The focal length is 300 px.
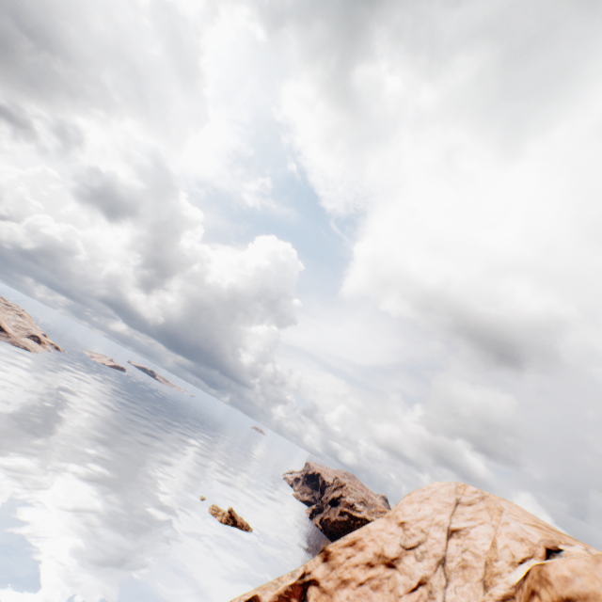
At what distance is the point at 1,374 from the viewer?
247ft

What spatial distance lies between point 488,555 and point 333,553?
2178cm

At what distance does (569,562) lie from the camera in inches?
379

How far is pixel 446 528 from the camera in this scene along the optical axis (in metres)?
36.5

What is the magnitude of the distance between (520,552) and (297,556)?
55673 mm

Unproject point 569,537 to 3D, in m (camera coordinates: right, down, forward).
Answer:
(26.31, 23.17, 29.48)

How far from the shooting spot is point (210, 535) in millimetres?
54375

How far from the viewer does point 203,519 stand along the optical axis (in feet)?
193

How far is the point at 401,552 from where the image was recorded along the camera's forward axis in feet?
123

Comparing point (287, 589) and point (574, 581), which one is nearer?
point (574, 581)

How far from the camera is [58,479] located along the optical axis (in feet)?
151

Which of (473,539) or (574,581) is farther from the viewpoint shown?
(473,539)

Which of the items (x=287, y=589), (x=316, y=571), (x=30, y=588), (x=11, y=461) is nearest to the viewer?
(x=30, y=588)

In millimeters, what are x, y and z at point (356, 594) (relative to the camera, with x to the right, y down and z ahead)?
(6547, 34973, 35812)

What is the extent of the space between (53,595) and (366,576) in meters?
33.2

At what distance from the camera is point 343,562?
4034 centimetres

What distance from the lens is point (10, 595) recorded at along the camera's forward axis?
26203mm

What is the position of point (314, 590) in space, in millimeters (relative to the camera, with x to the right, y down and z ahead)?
(1776, 37657, 39188)

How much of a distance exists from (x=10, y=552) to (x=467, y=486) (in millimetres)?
53259

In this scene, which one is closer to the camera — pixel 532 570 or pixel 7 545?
pixel 532 570

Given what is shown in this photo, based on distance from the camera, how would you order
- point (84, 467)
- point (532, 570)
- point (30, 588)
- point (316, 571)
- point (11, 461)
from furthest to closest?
point (84, 467)
point (11, 461)
point (316, 571)
point (30, 588)
point (532, 570)

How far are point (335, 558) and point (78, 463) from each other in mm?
46743

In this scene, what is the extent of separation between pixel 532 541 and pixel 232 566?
1743 inches
